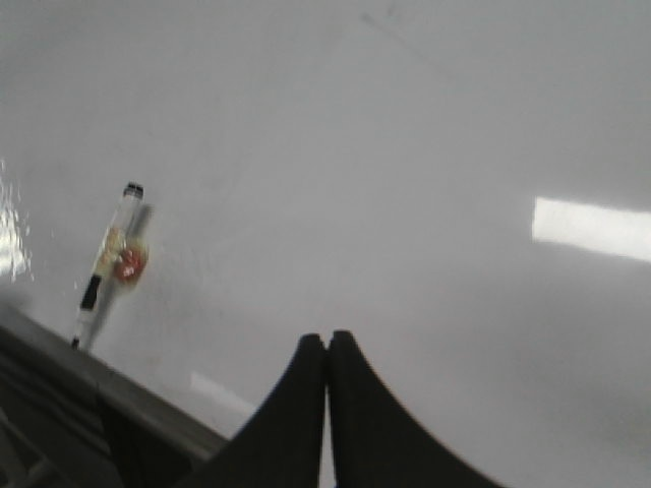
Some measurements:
Q1. How much distance separates the camera from the marker @ (107, 262)? Measure in m. Reply in plain English.
A1. Along the camera's viewing axis, the marker @ (107, 262) is 0.400 meters out.

Q2. How much distance separates the camera from the surface at (317, 182)? Measure in m. Reply in plain English.
A2. Along the camera's viewing axis, the surface at (317, 182) is 0.365 meters out.

Q3. How much distance separates the camera from the surface at (156, 329)? Measure in m. Reply in plain English.
A3. Along the camera's viewing axis, the surface at (156, 329) is 0.365 meters out.

Q4. How much distance separates the camera from the surface at (539, 156)? Measure in m. Reply in plain English.
A4. Along the camera's viewing axis, the surface at (539, 156) is 0.301 meters out.

Q5. How much distance separates the camera from the surface at (313, 301)? Measure in m. Reply in plain English.
A5. Along the camera's viewing axis, the surface at (313, 301) is 0.326 meters out.

Q6. How much distance separates the camera from the surface at (475, 375)? Measure in m. Reply in plain English.
A6. Along the camera's viewing axis, the surface at (475, 375) is 0.271 meters out.

